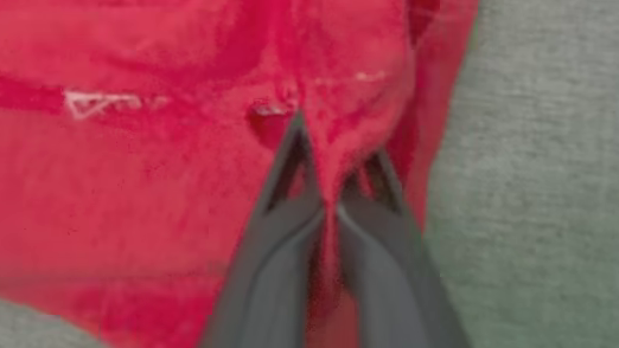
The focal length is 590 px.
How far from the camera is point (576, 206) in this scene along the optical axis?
113 mm

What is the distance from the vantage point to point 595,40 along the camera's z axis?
0.12m

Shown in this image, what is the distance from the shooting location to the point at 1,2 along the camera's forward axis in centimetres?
14.5

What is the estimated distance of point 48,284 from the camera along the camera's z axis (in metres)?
0.13

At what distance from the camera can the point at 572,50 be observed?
0.12 m

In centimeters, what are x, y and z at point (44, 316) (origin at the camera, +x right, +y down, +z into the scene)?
(-5.7, 3.0, 13.1)

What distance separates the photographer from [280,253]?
2.94 inches

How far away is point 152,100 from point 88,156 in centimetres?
1.9

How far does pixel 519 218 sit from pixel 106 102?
0.09 meters

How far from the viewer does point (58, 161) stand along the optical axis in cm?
13.3

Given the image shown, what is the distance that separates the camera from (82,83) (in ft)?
0.44

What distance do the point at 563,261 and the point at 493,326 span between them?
0.060ft

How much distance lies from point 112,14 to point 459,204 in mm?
89

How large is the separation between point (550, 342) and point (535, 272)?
0.01 m

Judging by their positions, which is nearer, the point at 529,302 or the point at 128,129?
the point at 529,302

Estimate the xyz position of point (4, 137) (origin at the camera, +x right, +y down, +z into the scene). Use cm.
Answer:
(-7.2, -0.9, 13.7)

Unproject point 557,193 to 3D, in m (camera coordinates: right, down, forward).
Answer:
(0.049, 0.004, 0.114)

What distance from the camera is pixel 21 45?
136 mm
